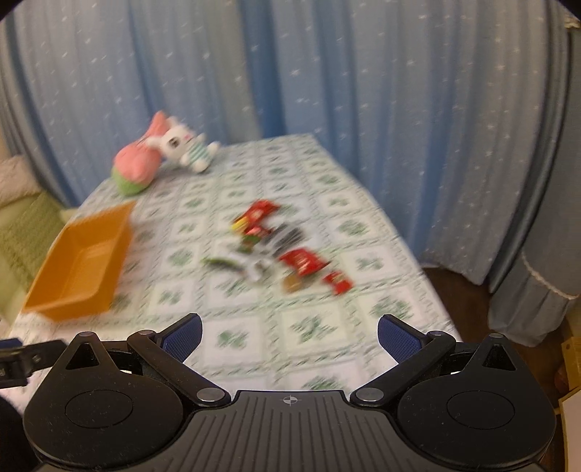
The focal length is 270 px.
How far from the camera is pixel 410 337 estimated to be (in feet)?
0.317

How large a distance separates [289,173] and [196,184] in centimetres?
23.9

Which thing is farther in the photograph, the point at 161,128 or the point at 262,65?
the point at 262,65

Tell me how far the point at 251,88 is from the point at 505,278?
1351mm

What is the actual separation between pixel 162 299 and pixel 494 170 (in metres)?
1.212

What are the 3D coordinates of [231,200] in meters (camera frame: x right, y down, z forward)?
(-0.126, -0.108, 0.565)

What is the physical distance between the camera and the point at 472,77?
26.25 inches

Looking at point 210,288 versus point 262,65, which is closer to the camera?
point 210,288

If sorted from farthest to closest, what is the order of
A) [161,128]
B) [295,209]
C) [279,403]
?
[161,128], [295,209], [279,403]

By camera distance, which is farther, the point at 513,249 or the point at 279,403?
the point at 513,249

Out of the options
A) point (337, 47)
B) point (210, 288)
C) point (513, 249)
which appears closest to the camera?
point (210, 288)

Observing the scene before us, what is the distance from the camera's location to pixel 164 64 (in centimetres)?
72.8

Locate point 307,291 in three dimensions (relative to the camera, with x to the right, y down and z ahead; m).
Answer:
(0.023, 0.055, 0.366)

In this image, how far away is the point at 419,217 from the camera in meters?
1.034

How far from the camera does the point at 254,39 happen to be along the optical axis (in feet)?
2.251

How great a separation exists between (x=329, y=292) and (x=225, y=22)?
32.27 inches

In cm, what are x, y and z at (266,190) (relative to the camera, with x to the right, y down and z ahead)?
(-5.1, -13.4, 58.2)

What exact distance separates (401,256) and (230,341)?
27.3 centimetres

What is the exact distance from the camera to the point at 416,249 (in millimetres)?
1189

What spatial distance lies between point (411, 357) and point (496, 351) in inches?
1.30

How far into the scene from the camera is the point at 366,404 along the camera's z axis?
0.054 meters

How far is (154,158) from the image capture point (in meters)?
0.643

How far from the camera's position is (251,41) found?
683 mm
